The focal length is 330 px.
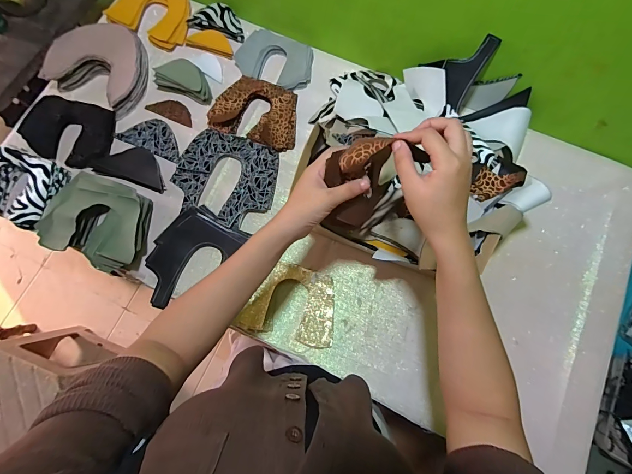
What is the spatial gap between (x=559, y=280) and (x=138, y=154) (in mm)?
819

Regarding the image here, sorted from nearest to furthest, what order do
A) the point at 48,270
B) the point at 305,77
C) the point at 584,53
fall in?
the point at 584,53 → the point at 305,77 → the point at 48,270

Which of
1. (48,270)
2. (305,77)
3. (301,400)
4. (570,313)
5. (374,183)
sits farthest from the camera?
(48,270)

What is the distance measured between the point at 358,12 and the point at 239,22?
27.1 centimetres

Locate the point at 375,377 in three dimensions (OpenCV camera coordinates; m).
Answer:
(0.100, 0.238, 0.556)

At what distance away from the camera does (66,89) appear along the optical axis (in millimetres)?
677

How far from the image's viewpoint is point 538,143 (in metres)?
0.685

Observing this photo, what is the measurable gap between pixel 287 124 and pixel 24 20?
2.120ft

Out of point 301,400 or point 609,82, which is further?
point 609,82

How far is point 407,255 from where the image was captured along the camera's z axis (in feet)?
1.779

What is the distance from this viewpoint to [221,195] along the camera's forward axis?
0.642m

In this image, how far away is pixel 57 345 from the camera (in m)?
1.178

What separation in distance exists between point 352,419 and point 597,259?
1.895ft

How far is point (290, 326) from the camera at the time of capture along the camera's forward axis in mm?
578

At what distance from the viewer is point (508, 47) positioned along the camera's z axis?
1.773 feet

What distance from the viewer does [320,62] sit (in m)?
0.717

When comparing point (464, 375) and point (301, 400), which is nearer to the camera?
point (301, 400)

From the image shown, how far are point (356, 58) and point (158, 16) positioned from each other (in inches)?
17.62

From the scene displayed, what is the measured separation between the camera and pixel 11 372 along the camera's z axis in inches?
34.42

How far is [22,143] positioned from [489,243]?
870 mm

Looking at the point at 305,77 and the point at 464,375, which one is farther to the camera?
the point at 305,77

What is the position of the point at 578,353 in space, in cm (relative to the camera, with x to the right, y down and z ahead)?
(44.1, 19.6, 55.2)

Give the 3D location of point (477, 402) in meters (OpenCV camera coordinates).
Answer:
(0.161, 0.164, 0.326)
